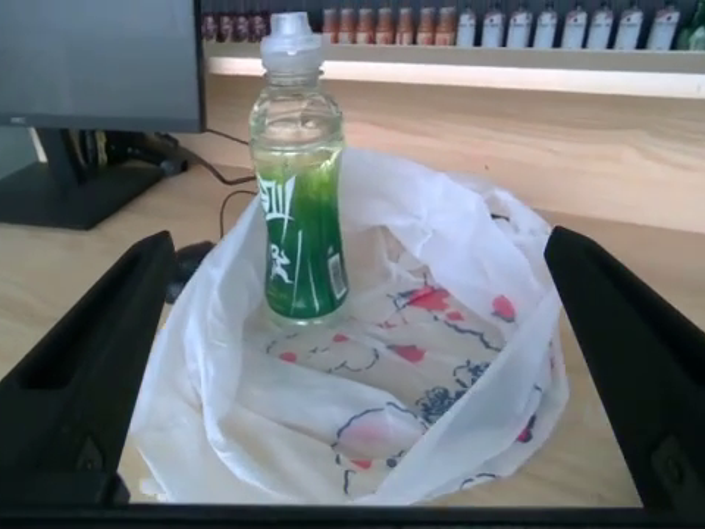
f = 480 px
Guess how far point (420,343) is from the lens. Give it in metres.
0.388 metres
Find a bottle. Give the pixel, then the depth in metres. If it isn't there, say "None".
(300,191), 0.332 metres
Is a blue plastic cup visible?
Nope
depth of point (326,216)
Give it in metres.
0.355 metres
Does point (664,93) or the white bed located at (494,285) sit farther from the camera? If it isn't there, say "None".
None
